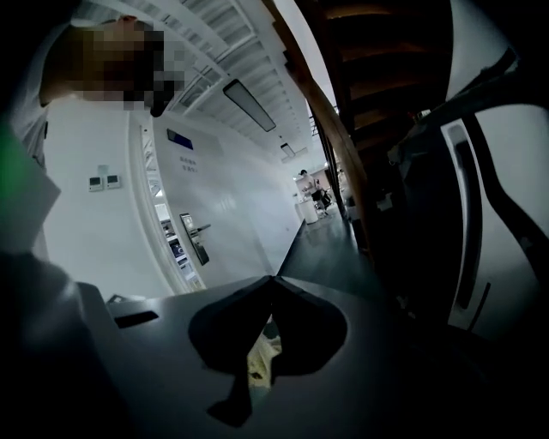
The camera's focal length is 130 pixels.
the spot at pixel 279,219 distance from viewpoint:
2432 mm
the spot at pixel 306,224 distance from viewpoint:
4088 mm
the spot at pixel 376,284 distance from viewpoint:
877 mm
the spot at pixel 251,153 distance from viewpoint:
2408 mm
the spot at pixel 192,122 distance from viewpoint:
1145 mm
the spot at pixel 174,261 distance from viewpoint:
687 mm
